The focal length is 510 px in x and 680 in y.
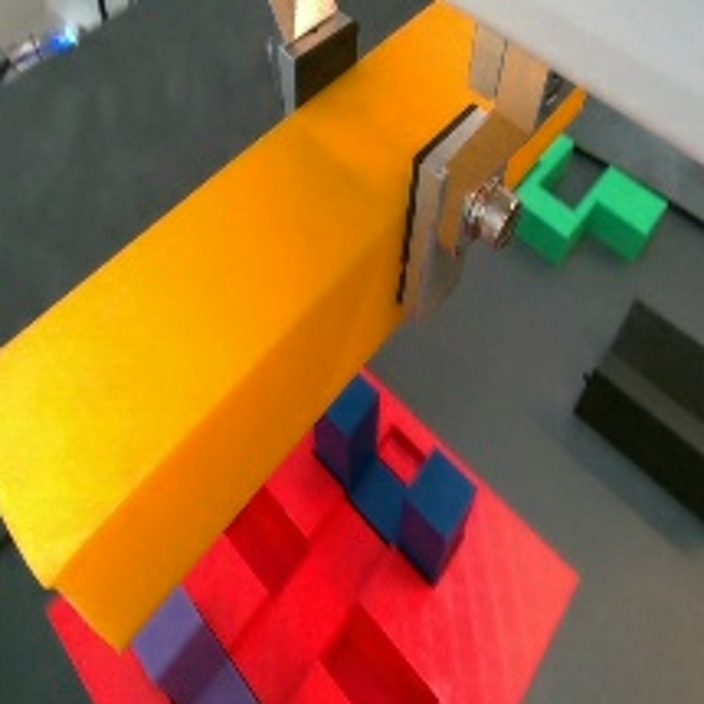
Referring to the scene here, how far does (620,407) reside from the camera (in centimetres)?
39.0

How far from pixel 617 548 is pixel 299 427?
0.33 meters

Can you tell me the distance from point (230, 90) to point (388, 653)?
0.38 meters

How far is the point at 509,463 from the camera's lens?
40.9cm

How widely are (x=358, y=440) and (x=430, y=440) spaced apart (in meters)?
0.07

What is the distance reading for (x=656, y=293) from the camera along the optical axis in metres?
0.48

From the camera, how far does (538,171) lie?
51.8 centimetres

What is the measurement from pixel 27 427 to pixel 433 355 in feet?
1.25

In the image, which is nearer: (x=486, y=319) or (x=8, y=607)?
(x=8, y=607)

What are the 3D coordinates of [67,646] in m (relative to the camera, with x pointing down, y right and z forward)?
(0.130, -0.167, 0.296)

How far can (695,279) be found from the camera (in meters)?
0.49

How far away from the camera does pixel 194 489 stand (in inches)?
4.28

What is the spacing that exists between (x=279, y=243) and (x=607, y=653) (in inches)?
13.33

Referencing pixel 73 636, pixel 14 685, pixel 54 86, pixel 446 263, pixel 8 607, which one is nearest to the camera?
pixel 446 263

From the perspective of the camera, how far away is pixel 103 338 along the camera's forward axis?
108 millimetres

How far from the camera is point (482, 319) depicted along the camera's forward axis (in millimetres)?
472

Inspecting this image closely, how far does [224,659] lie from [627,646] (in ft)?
0.87

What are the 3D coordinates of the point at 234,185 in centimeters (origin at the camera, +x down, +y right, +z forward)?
(-3.3, -3.1, 13.2)

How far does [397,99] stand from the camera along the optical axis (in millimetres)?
152

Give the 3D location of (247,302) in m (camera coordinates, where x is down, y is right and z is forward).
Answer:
(-0.008, -0.024, 0.115)

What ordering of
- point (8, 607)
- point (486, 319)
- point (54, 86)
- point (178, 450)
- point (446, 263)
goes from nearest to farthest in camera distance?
point (178, 450)
point (446, 263)
point (8, 607)
point (54, 86)
point (486, 319)

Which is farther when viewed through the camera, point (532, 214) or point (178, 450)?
point (532, 214)
